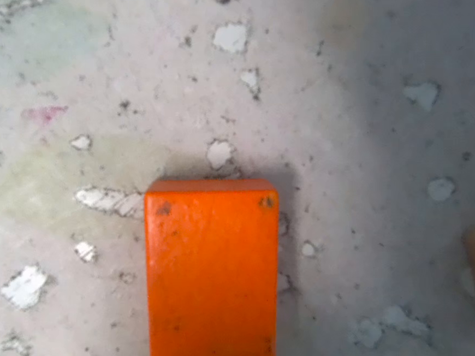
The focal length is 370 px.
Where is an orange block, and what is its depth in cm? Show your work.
Pixel: (211, 221)
Edges: (150, 337), (274, 337)
Size in the image = 274 - 150 = 124 px
Actual size ≈ 2.7 cm
Depth = focal length · actual size / size in the image = 370 · 2.7 / 124 = 8.1 cm
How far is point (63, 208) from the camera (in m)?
0.091
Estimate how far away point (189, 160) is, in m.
0.090
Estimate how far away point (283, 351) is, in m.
0.099
